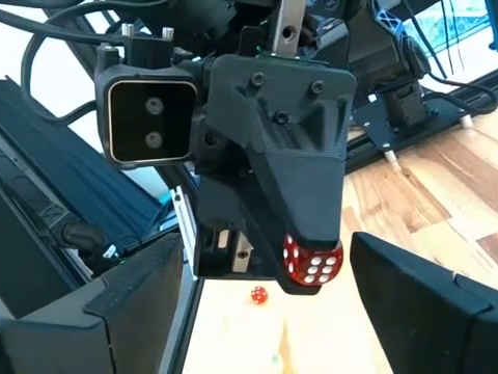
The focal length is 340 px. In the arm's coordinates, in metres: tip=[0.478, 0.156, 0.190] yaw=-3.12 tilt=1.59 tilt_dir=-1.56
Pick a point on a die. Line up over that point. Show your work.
Die: at (310, 263)
Where the gripper would land: (280, 255)
Error right in the image ≈ 0.009 m
Error up in the image ≈ -0.012 m
Image right, in the arm's axes = (cos(yaw), sin(yaw)) = (cos(-3.12), sin(-3.12)) = (-1.000, -0.022)
Image up, in the arm's axes = (-sin(yaw), cos(yaw)) = (0.022, -1.000)
Move = error right × image right + error up × image up = 0.009 × (-1.000, -0.022) + (-0.012) × (0.022, -1.000) = (-0.009, 0.012) m
New position = tip + move = (0.478, 0.156) + (-0.009, 0.012) = (0.469, 0.168) m
Distance to move = √((-0.009)² + 0.012²) = 0.015 m
Lined up already (within 0.02 m)? 0.015 < 0.02, so yes
